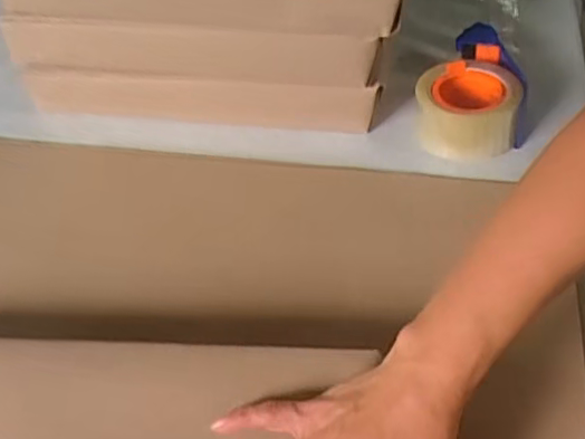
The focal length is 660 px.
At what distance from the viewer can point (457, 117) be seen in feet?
1.955

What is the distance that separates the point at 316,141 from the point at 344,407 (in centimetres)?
35.8

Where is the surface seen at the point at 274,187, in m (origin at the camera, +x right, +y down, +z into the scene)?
(-0.016, -0.031, 0.619)

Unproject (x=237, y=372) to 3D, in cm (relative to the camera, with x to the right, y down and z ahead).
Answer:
(-3.4, 9.4, 42.5)

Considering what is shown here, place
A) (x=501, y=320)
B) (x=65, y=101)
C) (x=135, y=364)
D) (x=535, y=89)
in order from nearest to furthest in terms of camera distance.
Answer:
(x=501, y=320) → (x=135, y=364) → (x=535, y=89) → (x=65, y=101)

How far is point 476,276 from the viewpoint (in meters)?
0.358

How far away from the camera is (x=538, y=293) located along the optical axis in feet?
1.131

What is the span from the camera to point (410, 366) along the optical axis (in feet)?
1.179

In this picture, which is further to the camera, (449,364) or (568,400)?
(568,400)

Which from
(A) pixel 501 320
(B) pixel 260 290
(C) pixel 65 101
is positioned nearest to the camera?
(A) pixel 501 320

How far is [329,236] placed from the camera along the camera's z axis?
22.07 inches

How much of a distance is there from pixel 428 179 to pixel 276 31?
7.66 inches

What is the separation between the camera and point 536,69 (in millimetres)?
648

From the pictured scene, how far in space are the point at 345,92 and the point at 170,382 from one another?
1.083 feet

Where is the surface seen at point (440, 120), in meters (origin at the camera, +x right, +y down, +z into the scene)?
(0.140, -0.094, 0.605)

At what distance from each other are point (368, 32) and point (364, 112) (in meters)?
0.100

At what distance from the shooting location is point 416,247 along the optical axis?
1.770 ft

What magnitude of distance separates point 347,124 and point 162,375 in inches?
13.19

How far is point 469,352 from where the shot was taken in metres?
0.350

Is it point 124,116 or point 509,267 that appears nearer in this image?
point 509,267

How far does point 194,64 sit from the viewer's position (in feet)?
2.100

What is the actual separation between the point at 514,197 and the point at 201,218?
318 millimetres

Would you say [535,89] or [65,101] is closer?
[535,89]
